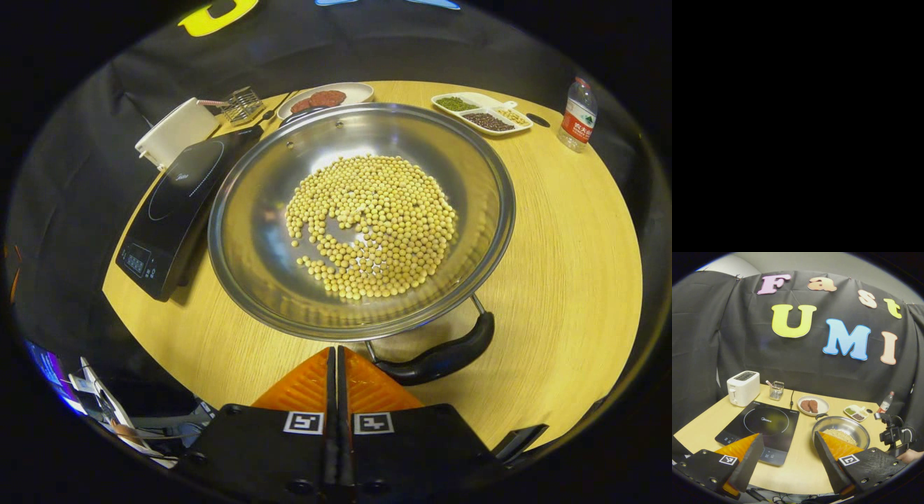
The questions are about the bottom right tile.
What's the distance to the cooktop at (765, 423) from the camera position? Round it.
0.44 meters
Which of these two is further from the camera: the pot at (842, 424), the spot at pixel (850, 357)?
the spot at pixel (850, 357)
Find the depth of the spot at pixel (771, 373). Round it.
0.91 meters
